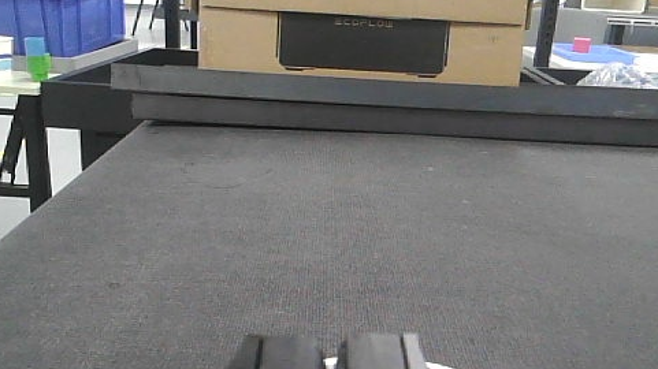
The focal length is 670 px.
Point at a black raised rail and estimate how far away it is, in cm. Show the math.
Pixel: (443, 110)
Opposite edges: (440, 136), (443, 85)
Size in the image = sqrt((443 - 440)**2 + (136 - 85)**2) = 51 px
Actual size ~ 7.3 cm
Distance = focal length * actual size / size in the image = 670 * 7.3 / 51 = 95.9 cm
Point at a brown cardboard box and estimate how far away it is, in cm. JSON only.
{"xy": [363, 0], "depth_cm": 92.6}
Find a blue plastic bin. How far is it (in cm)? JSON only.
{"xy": [25, 11], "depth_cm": 141.1}
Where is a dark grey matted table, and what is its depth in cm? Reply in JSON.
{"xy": [512, 245], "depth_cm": 60.1}
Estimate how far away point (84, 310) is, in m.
0.46
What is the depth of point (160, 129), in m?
0.95
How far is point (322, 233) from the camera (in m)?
0.61
